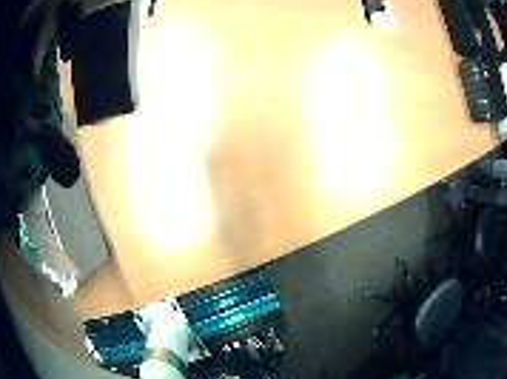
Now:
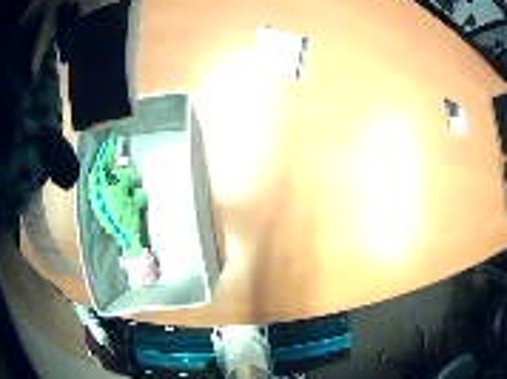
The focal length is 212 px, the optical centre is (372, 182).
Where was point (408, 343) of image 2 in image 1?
[391, 272]
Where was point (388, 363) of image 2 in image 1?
[374, 297]
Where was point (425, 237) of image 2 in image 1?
[350, 159]
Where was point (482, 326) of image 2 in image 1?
[464, 246]
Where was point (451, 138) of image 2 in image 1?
[374, 33]
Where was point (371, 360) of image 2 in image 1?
[356, 295]
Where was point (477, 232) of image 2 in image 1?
[428, 145]
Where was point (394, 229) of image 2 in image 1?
[298, 155]
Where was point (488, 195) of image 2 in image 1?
[445, 103]
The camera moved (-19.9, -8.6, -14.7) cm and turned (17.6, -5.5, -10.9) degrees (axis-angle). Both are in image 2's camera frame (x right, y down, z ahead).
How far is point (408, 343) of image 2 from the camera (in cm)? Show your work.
Same point in image 1: (391, 272)
Lens distortion: too large to triangulate
Estimated depth ≈ 153.2 cm
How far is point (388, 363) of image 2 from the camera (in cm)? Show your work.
Same point in image 1: (374, 297)
Lens distortion: too large to triangulate
Estimated depth ≈ 139.4 cm
